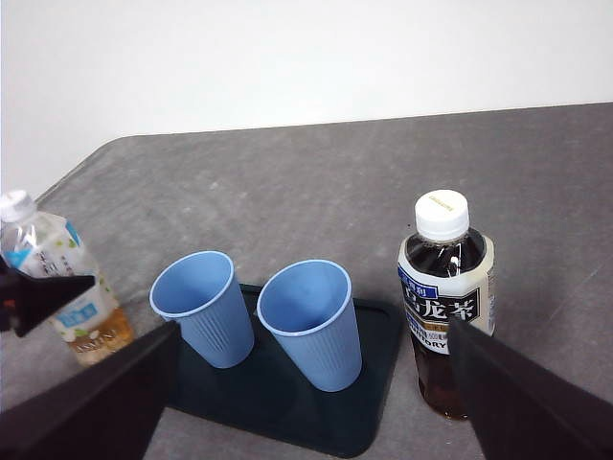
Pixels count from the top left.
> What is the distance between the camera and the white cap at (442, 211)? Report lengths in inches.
10.0 in
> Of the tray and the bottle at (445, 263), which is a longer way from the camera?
The tray
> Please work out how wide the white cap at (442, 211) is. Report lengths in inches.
1.1 in
